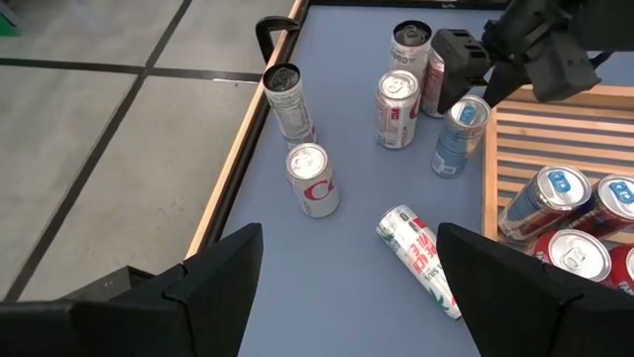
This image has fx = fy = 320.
The gap between the jaw tips and the white can at column 309, row 168 is about 31.0 centimetres.
Counting only the direction the gripper points, the blue-topped can at column 468, row 117 is ahead of the jaw tips by 31.8 centimetres.
Relative to the jaws and in their own frame, the silver lid at column 580, row 256 is 25.6 centimetres to the right, 12.7 centimetres down and 18.5 centimetres forward.
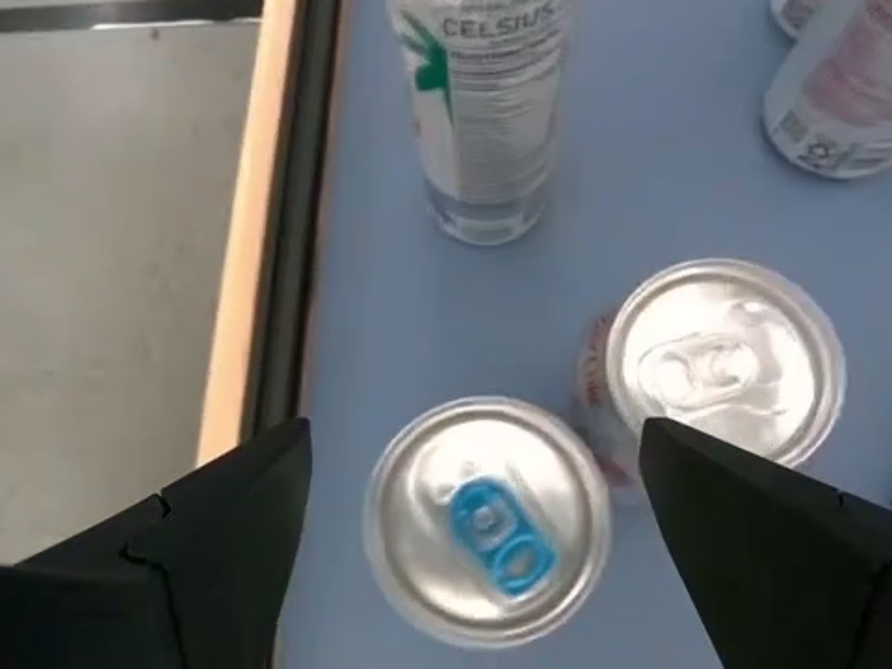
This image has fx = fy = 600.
The gap between the jaw tips and the silver lid at column 725, row 354 is about 9.4 centimetres.
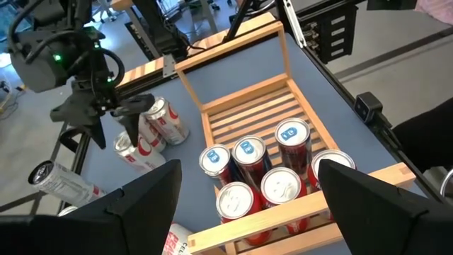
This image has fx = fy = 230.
The gap between the jaw tips and the silver lid at column 280, row 183 is about 22.1 centimetres.
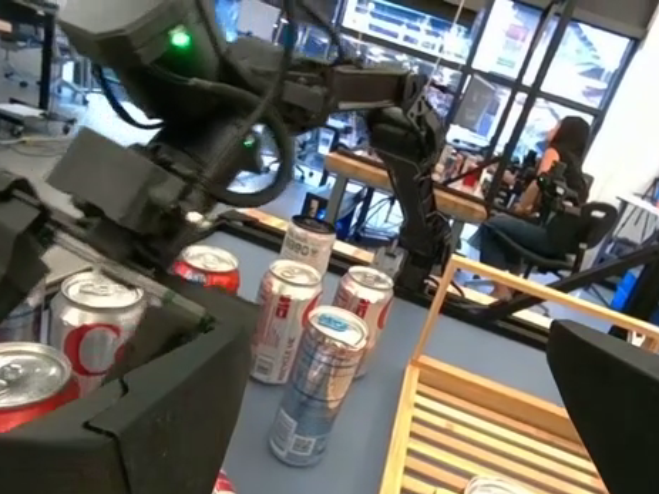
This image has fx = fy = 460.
The gap between the jaw tips and the silver cola can at column 289, row 286 is about 35.3 centimetres.
